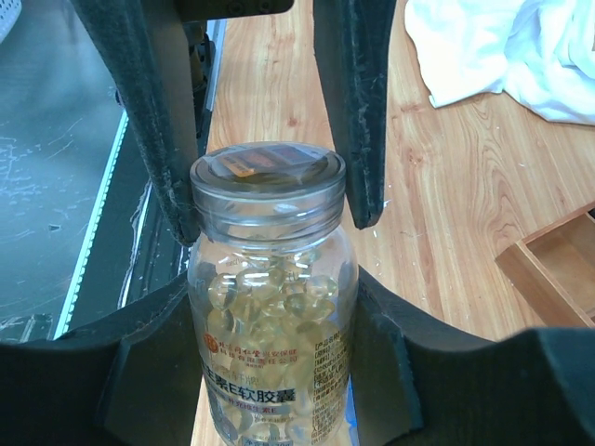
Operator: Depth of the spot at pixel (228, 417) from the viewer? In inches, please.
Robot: I'd estimate 4.2 in.
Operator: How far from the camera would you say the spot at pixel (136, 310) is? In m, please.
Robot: It's 0.091 m away.
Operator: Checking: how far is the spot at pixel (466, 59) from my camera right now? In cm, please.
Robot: Approximately 52.4 cm.
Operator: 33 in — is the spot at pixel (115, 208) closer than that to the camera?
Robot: Yes
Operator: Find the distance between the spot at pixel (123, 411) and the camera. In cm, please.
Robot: 6.7 cm.
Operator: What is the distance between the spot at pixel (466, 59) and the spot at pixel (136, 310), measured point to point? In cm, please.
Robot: 58.3 cm or so.
